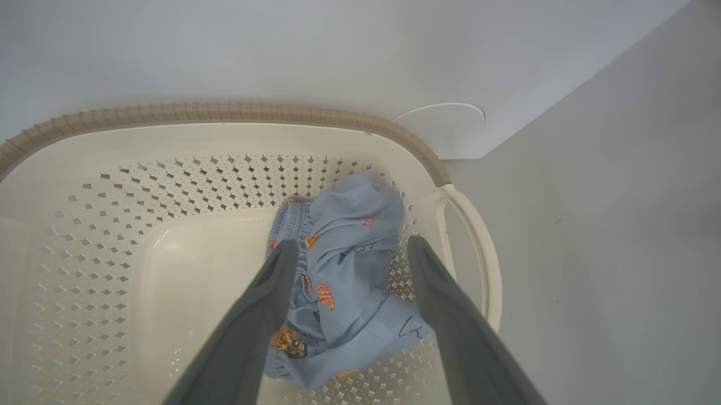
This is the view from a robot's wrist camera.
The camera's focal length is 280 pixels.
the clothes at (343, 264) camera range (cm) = 18.1
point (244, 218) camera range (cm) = 28.8
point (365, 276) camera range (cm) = 19.2
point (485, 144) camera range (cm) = 31.3
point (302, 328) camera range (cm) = 22.7
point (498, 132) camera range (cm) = 28.7
